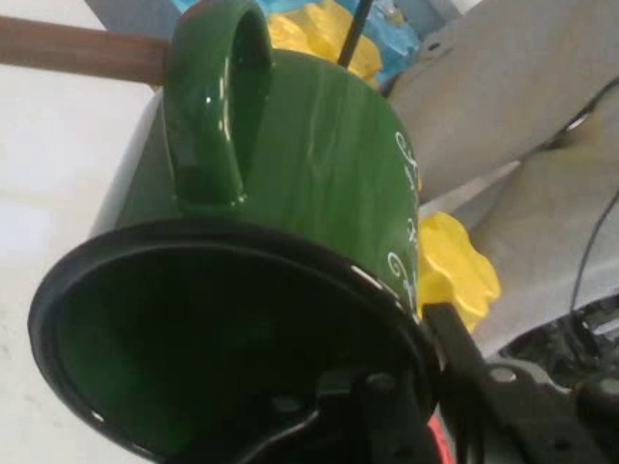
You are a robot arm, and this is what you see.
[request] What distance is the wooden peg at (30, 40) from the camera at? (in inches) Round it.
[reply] About 6 in from the camera.
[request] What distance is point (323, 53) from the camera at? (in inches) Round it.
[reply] About 42 in from the camera.
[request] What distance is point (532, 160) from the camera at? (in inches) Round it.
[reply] About 39 in from the camera.
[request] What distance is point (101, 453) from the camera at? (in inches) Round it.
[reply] About 18 in from the camera.
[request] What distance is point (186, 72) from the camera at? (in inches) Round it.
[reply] About 5 in from the camera.
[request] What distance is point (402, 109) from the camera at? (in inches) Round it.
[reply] About 41 in from the camera.
